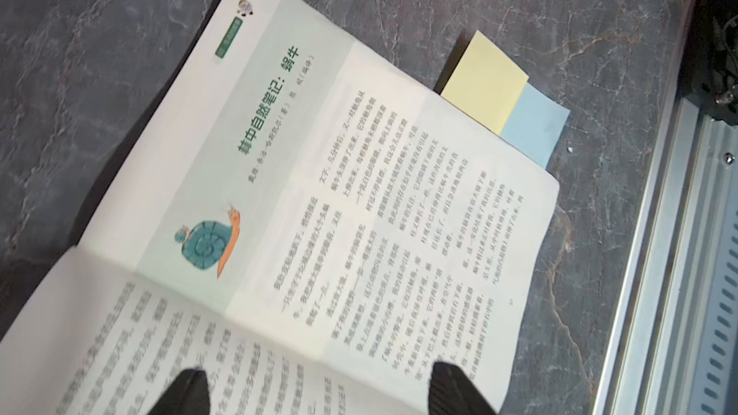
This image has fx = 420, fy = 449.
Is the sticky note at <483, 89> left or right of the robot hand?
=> Right.
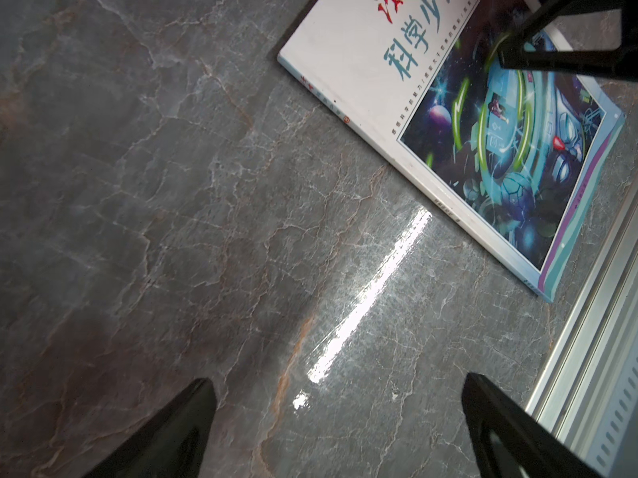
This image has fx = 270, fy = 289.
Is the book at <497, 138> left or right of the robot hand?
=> Right.
